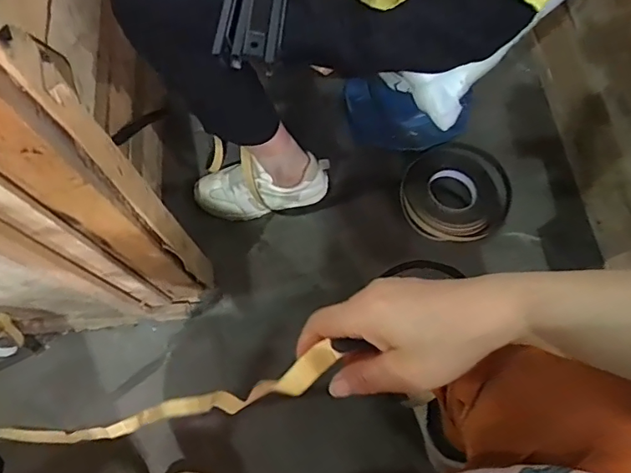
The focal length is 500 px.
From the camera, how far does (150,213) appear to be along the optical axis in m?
0.516

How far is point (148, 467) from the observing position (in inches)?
28.69

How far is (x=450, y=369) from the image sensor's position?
0.921 feet

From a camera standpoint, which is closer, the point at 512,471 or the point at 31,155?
the point at 512,471

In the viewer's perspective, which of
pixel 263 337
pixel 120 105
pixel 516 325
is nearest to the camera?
pixel 516 325

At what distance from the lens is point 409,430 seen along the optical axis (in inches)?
28.52

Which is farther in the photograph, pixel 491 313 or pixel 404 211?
pixel 404 211

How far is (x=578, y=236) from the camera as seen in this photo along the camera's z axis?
0.844 m

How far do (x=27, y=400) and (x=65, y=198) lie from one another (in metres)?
0.506

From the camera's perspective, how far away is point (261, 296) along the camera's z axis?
0.823 meters

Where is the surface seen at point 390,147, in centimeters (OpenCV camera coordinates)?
(13.0, -15.4, 87.5)

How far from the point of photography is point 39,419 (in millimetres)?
764

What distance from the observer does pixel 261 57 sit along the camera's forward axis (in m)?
0.442

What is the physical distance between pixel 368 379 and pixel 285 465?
500 millimetres

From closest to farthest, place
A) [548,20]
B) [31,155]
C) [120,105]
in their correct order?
[31,155] < [120,105] < [548,20]

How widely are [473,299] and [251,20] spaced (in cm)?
32.0

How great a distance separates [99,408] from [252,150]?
46.0cm

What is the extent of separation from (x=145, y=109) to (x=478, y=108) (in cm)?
60.2

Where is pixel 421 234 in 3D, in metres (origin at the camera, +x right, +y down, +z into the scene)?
(0.175, -0.003, 0.831)

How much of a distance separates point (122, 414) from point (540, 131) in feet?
2.801

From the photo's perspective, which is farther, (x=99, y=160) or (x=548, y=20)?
(x=548, y=20)

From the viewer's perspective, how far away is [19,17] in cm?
47.4

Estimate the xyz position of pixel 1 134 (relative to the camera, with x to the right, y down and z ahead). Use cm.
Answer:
(-21.1, -6.9, 33.6)
